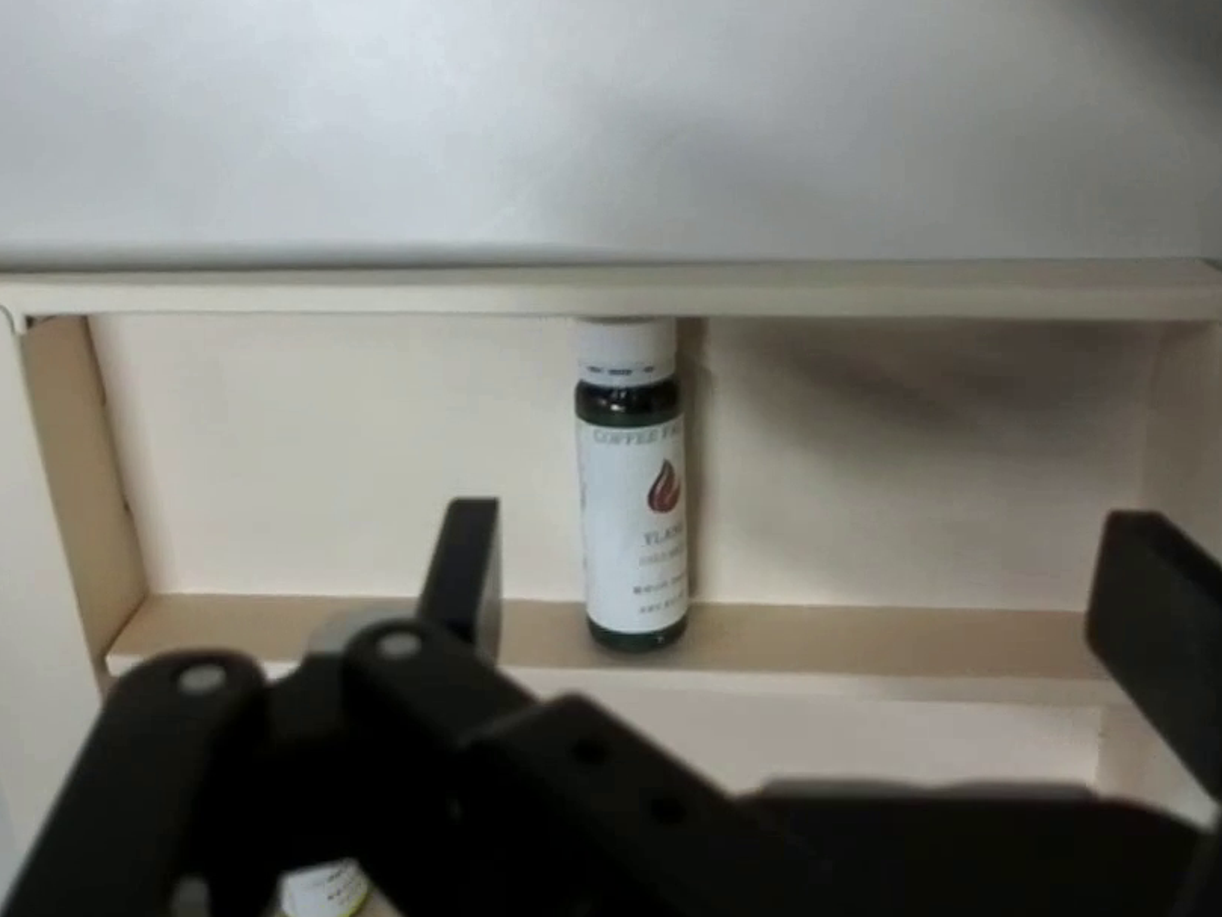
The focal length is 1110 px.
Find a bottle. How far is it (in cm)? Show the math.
Location: (627, 407)
Edges: (580, 487), (684, 483)
Span in pixels = sqrt((684 - 580)^2 + (487 - 483)^2) = 104 px
True span ≈ 2.3 cm
Distance from the camera = focal length * true span / span in pixels = 1110 * 2.3 / 104 = 24.5 cm
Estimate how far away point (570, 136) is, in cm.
23.7
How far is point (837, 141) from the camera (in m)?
0.232
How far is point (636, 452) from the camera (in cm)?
23.5
